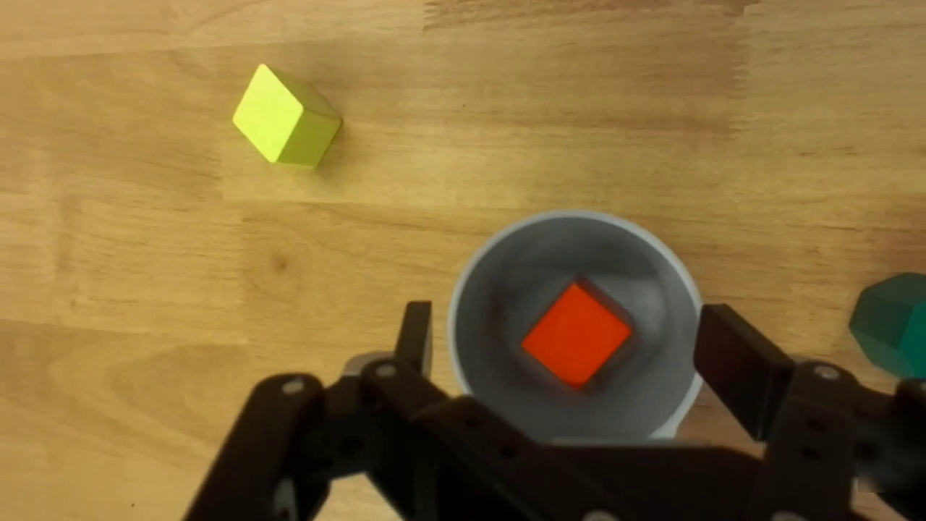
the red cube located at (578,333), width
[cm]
about 2.9cm

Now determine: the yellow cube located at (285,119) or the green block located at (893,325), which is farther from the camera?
the yellow cube

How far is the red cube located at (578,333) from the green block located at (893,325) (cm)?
about 10.4cm

